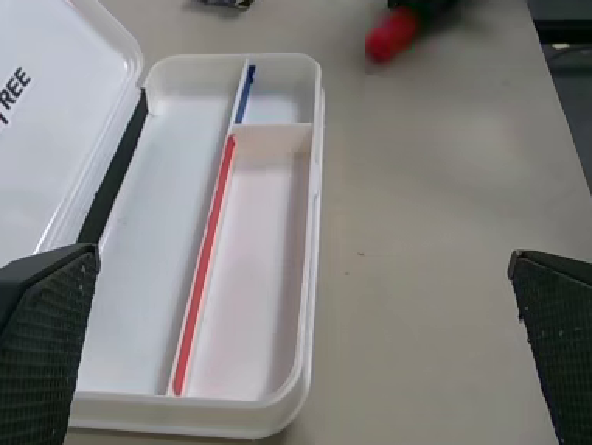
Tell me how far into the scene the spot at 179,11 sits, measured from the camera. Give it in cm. 37.9 centimetres
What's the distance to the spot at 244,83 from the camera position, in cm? 30.3 centimetres
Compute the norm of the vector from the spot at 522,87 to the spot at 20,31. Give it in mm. 239 millimetres
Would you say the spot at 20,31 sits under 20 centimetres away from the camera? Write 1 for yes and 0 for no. 0
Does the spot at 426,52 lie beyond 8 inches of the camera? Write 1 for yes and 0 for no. 1
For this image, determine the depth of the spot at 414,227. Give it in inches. 9.7 inches
